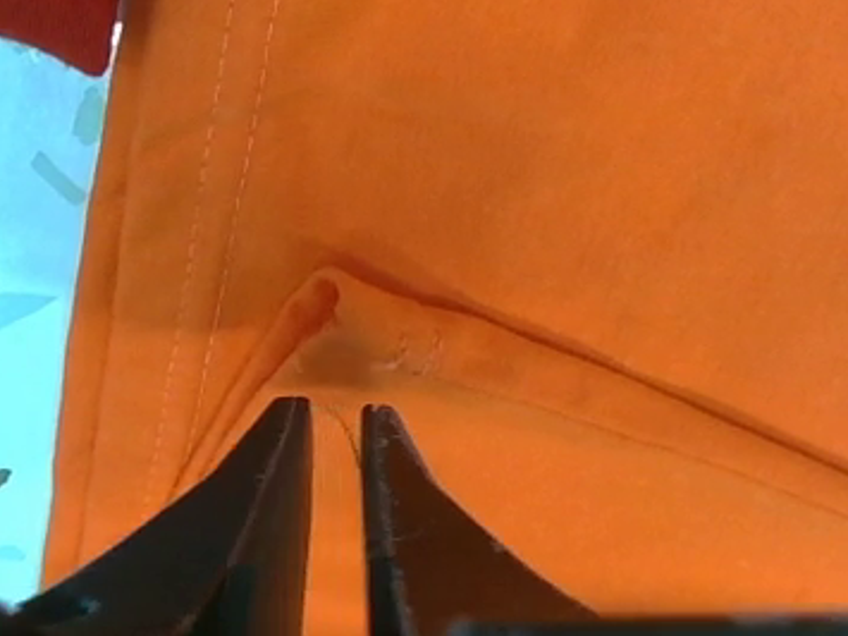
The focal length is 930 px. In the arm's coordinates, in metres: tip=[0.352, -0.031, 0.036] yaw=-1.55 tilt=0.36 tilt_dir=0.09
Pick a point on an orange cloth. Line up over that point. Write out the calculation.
Orange cloth: pixel (627, 68)
Going straight down, the gripper lands at: (340, 355)
Error right in the picture: about 0.045 m
Error up in the picture: about 0.051 m
Picture right, in the arm's axes = (cos(yaw), sin(yaw)) = (cos(-1.55), sin(-1.55)) = (0.021, -1.000)
Picture up, in the arm's axes = (-sin(yaw), cos(yaw)) = (1.000, 0.021)
Move = error right * picture right + error up * picture up = 0.045 * (0.021, -1.000) + 0.051 * (1.000, 0.021) = (0.052, -0.044) m
Goal = tip + move = (0.352, -0.031) + (0.052, -0.044) = (0.404, -0.075) m
Length of the move = sqrt(0.052^2 + (-0.044)^2) = 0.068 m
Lined up to begin with (within 0.02 m)? 0.068 >= 0.02, so no
